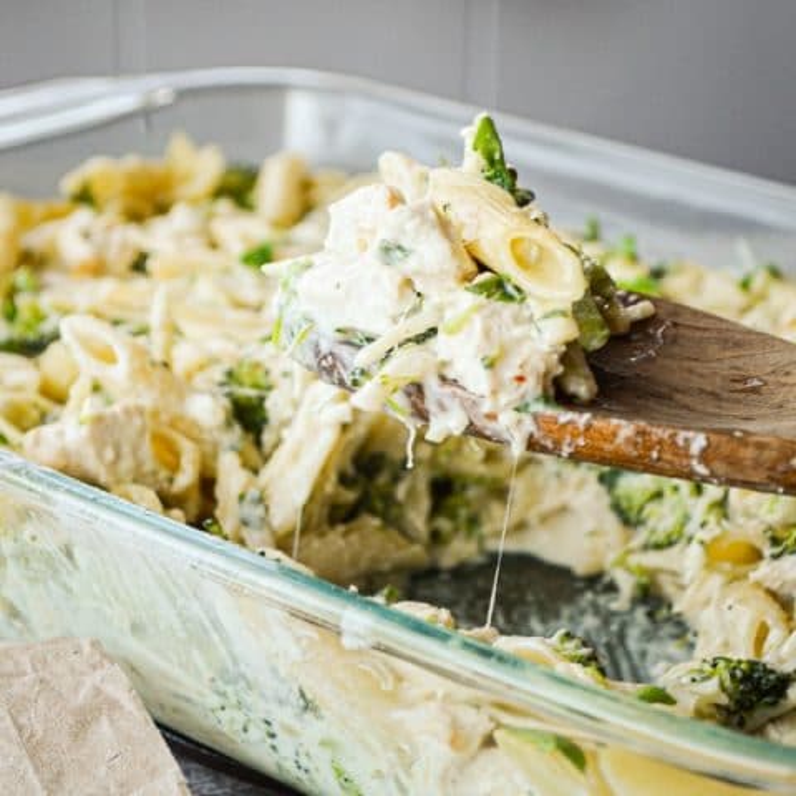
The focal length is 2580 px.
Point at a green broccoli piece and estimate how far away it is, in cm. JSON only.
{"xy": [650, 506], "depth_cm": 76.5}
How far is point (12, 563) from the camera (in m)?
0.658
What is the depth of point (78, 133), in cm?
88.4
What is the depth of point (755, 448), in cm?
58.8
